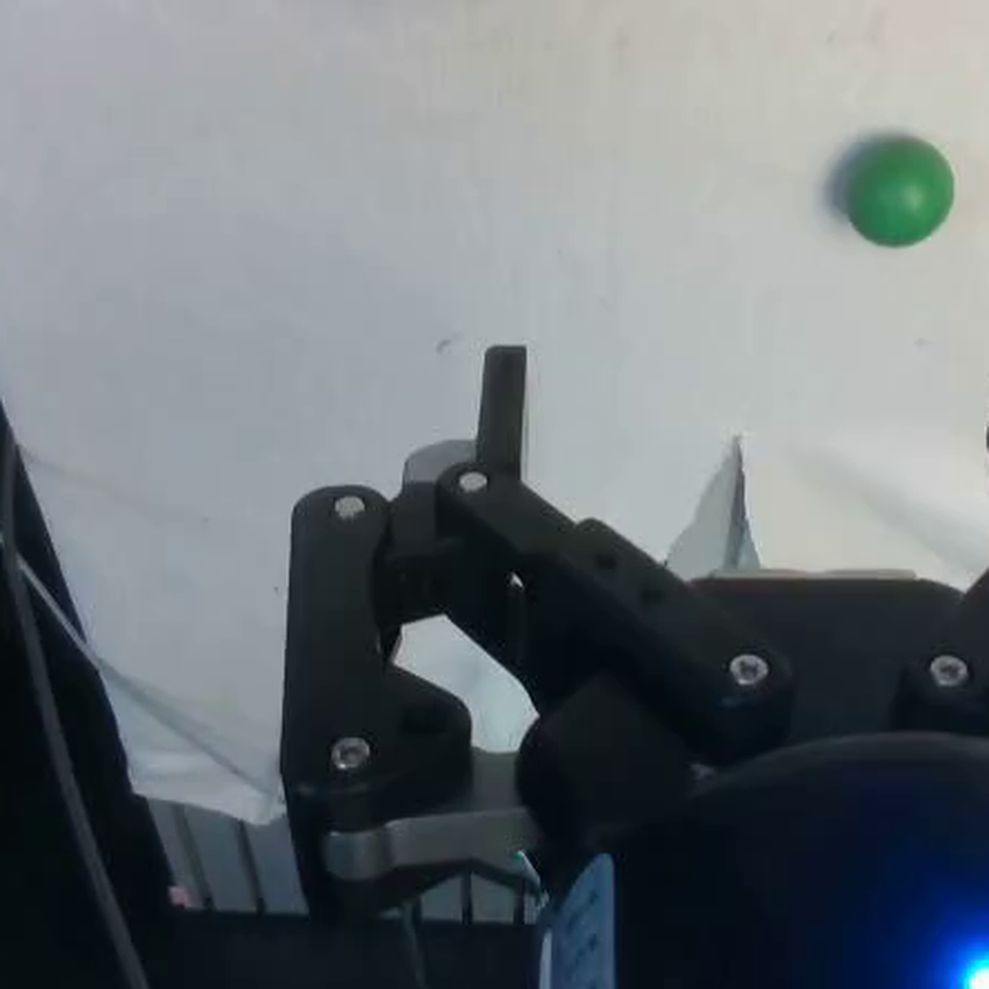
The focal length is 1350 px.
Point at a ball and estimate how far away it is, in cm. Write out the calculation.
Location: (901, 192)
Opposite edges: (847, 192), (954, 192)
Size in pixels = 954 - 847 = 107 px
Real size ≈ 4.2 cm
Depth = focal length × real size / size in pixels = 1350 × 4.2 / 107 = 53.0 cm
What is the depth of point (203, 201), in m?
0.599
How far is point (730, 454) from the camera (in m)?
0.697
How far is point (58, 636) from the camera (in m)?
0.831
